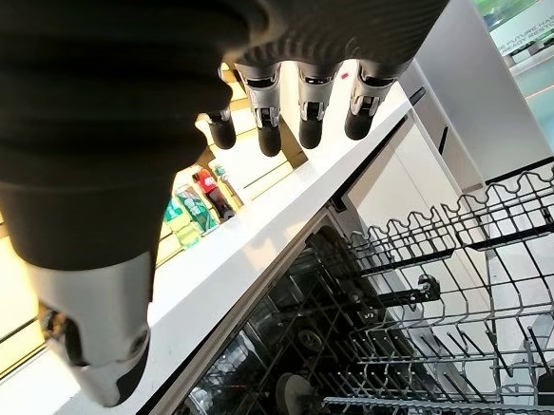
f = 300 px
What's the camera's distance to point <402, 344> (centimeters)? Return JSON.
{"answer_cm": 49.4}

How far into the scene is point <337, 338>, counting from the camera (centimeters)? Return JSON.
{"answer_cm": 53.0}

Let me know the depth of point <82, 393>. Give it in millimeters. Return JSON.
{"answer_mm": 181}

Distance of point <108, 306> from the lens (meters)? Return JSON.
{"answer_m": 0.068}

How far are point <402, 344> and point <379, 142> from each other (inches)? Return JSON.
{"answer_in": 20.1}

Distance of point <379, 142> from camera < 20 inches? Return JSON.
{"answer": false}

